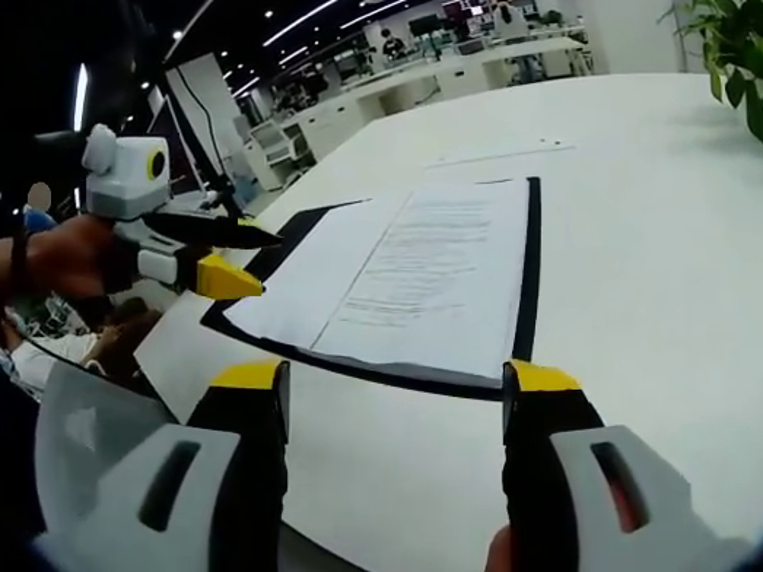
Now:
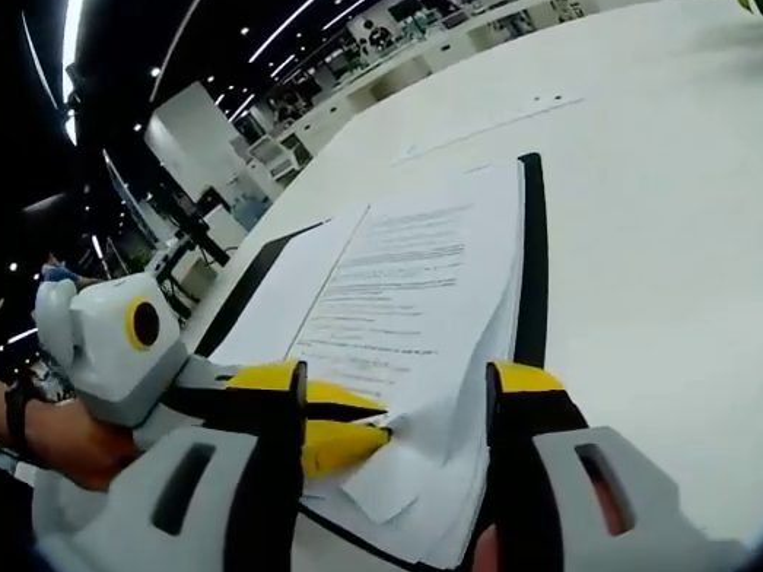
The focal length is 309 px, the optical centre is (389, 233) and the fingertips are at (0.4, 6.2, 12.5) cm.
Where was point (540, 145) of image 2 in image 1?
[542, 173]
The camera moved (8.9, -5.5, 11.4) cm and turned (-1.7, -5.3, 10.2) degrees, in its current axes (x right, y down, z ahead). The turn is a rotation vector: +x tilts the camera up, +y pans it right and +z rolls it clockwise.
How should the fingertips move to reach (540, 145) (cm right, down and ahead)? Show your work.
Match in image 1: (542, 173)
Lens distortion: too large to triangulate
Depth ≈ 27.1 cm
Right of the camera ≈ 14.9 cm
Down from the camera ≈ -8.7 cm
Offset = (right, down, depth) - fingertips = (14.9, -8.7, 27.1) - (0.4, 6.2, 12.5) = (14.5, -14.9, 14.6) cm
Is that point where the fingertips would close? no
